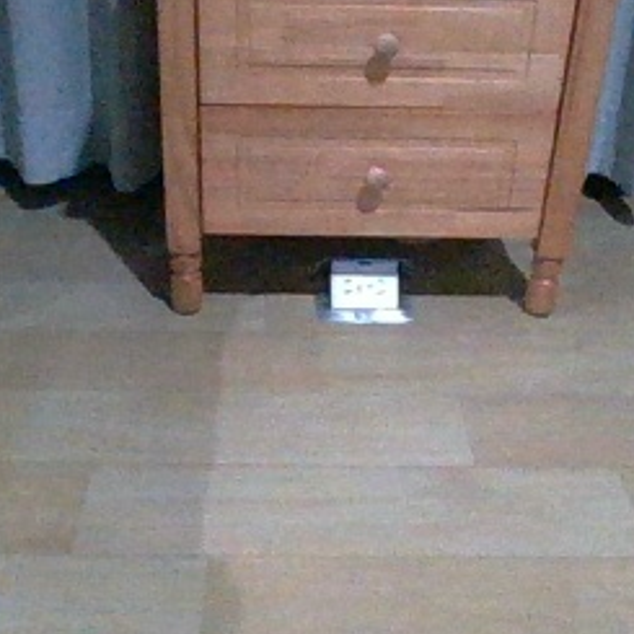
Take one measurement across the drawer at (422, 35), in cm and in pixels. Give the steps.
Actual size ≈ 37.4 cm
Endpoints: (201, 30), (568, 39)
Size in the image = √((568 − 201)² + (39 − 30)²) = 367 px
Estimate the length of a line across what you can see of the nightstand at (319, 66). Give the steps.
Actual size ≈ 45.5 cm
Endpoints: (162, 65), (605, 68)
Size in the image = √((605 − 162)² + (68 − 65)²) = 443 px
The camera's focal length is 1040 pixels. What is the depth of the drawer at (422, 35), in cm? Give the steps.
Depth = focal length × actual size ÷ size in the image = 1040 × 37.4 ÷ 367 = 106.0 cm
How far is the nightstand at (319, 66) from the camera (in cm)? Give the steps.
Depth = focal length × actual size ÷ size in the image = 1040 × 45.5 ÷ 443 = 106.8 cm
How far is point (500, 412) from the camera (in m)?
1.060
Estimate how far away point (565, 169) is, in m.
1.118
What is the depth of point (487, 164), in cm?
112.3
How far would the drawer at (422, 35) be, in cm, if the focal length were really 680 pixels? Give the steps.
Depth = focal length × actual size ÷ size in the image = 680 × 37.4 ÷ 367 = 69.3 cm
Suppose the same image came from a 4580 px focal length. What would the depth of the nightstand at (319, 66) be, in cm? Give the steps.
Depth = focal length × actual size ÷ size in the image = 4580 × 45.5 ÷ 443 = 470.4 cm
